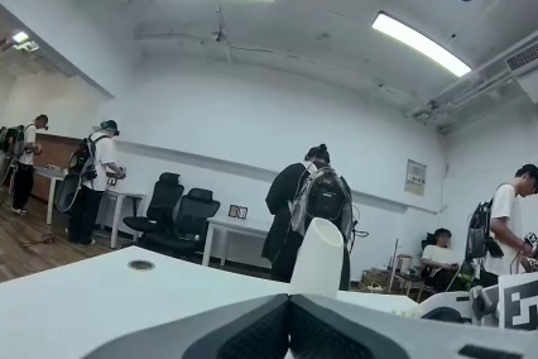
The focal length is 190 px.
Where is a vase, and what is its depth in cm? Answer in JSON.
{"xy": [321, 257], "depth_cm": 25.2}
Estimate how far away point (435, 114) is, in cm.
256.3
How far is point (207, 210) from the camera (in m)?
2.23
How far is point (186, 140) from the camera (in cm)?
247.6
